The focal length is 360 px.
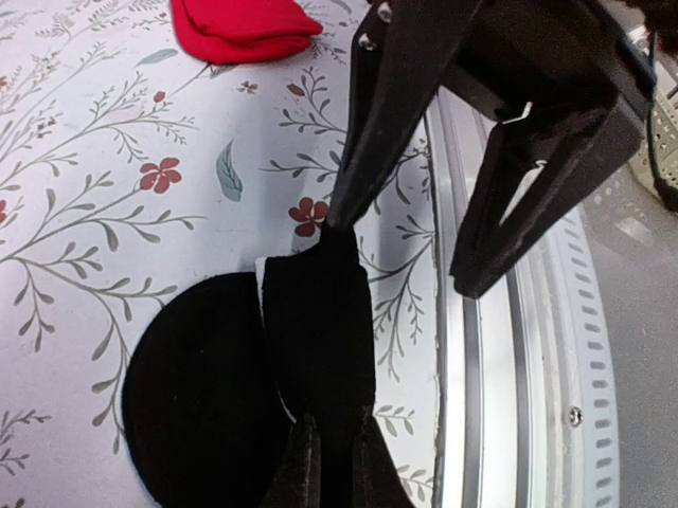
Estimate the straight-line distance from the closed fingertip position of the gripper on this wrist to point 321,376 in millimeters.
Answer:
17

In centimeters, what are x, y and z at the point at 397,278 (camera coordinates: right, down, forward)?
(2.5, 1.2, 14.3)

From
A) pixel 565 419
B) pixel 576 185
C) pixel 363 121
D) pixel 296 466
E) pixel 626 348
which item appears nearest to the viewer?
pixel 296 466

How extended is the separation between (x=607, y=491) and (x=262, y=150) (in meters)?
0.247

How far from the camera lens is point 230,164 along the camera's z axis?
14.1cm

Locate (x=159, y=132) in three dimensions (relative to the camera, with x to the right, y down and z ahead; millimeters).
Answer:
(-76, -50, 137)

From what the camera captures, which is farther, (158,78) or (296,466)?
(158,78)

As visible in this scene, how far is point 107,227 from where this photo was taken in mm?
112

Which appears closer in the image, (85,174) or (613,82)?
(613,82)

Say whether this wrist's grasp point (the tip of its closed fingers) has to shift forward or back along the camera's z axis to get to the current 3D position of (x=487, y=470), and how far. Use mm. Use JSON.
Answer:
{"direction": "forward", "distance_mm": 22}

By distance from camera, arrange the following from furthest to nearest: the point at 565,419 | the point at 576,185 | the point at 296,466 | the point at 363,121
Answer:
the point at 565,419 → the point at 363,121 → the point at 576,185 → the point at 296,466

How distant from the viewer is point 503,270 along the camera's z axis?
100 millimetres

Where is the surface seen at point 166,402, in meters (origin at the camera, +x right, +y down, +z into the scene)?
(-0.049, 0.045, 0.091)

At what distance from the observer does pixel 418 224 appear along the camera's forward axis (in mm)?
160

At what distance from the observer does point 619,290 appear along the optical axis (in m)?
0.198

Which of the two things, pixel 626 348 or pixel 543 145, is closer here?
pixel 543 145

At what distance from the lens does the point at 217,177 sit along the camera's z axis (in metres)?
0.137

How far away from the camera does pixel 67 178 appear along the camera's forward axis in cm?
11.3

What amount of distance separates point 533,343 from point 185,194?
16.7cm

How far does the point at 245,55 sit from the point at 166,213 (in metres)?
0.104

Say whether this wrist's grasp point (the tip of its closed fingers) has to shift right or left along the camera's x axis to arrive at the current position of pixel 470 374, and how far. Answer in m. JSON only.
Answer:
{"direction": "right", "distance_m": 0.055}

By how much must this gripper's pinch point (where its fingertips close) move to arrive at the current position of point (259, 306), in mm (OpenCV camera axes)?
(-25, -33, 20)

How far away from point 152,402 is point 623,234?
0.336m

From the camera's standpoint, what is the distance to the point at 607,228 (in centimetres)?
22.9

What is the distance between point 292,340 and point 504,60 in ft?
0.379

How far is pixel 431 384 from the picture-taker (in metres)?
0.126

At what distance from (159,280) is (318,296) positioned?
5.4 cm
